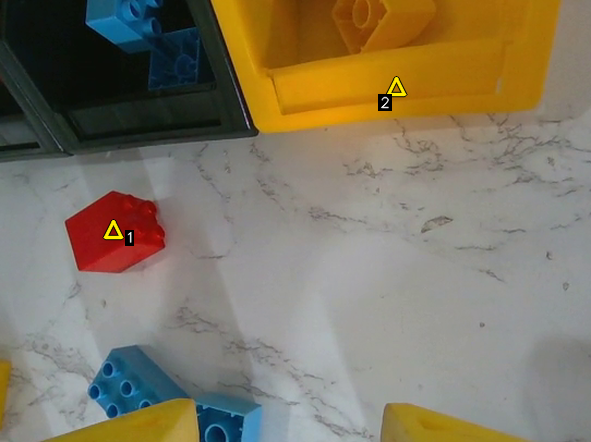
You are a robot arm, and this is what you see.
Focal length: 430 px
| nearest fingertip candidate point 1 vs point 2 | Point 2 |
